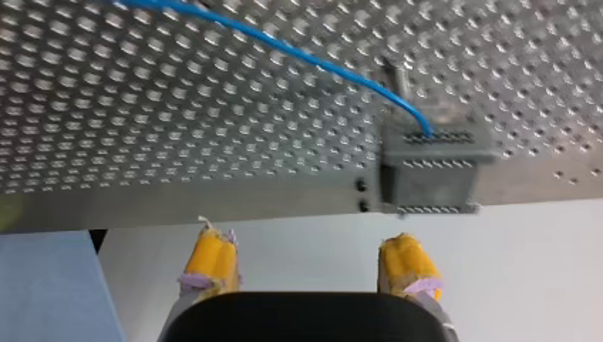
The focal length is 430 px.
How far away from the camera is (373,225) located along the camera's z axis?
2.476 feet

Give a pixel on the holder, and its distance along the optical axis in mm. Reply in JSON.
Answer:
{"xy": [434, 167], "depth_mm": 180}

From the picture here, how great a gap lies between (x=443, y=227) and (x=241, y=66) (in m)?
0.576

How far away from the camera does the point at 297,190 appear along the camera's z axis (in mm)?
400

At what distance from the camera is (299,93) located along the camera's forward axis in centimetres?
32.2

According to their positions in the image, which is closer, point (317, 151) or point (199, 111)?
point (199, 111)

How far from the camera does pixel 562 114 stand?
324 mm

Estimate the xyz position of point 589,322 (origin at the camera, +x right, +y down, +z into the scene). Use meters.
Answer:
(0.485, 0.237, 0.726)

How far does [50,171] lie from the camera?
1.302ft

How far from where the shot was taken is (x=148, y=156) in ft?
1.231

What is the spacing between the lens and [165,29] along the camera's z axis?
285 millimetres

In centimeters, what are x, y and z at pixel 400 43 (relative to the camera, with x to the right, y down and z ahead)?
(6.5, -9.3, 28.7)

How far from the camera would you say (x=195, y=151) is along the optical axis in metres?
0.369

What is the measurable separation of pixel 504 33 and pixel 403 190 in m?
0.157

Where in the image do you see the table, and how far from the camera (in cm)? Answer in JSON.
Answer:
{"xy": [214, 188], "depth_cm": 40.4}

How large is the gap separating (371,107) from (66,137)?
255mm

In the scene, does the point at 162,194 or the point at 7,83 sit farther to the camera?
the point at 162,194

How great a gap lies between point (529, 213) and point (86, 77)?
75.6cm

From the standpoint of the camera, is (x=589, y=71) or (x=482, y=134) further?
(x=589, y=71)
